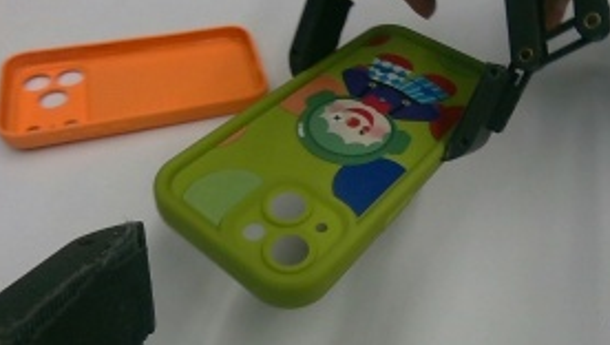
* **point (180, 138) distance to camera:** 287 mm.
* **the desk at (493, 330) distance to camera:** 212 mm.
* **the orange phone case at (135, 82) distance to camera:** 314 mm.
